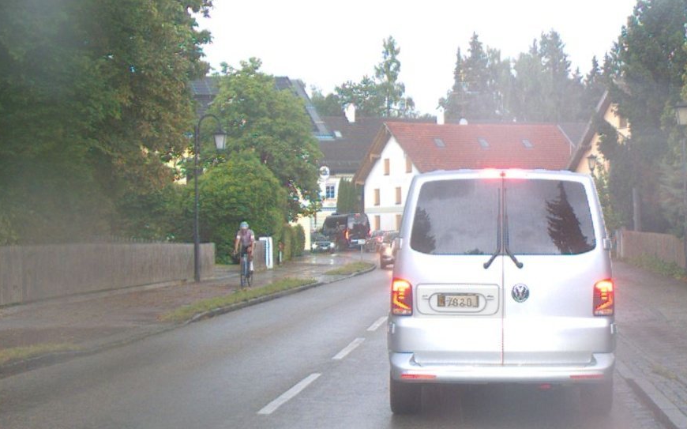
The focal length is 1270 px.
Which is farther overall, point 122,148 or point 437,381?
point 122,148

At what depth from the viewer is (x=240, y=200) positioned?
5250 cm

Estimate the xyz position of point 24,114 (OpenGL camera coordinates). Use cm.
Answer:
(-529, 159, -2212)

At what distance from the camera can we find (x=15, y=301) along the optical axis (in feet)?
76.1

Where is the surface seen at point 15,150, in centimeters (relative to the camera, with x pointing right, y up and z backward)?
(-550, 102, -2235)

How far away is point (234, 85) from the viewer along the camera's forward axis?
5954 centimetres

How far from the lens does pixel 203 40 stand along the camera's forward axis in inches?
1292

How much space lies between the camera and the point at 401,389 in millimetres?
9751

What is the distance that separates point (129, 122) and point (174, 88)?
1.35m

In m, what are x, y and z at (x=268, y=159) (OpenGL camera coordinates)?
(-3.66, 2.56, -63.77)

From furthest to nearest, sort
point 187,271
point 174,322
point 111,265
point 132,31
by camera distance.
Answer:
point 187,271
point 111,265
point 132,31
point 174,322

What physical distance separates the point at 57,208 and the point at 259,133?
32556 millimetres

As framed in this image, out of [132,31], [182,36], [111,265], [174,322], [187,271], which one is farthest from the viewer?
[187,271]

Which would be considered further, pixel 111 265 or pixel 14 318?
pixel 111 265

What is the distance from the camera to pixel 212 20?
1415 inches

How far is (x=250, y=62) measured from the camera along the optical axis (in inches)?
2408

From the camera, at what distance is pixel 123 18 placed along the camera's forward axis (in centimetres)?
2494

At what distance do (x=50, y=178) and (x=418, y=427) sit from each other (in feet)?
60.0

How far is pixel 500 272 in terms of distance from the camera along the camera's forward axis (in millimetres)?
9729

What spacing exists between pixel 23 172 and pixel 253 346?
314 inches

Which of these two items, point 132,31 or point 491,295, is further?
point 132,31

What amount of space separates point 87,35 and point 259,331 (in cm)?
885

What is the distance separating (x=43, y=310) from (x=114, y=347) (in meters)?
6.97
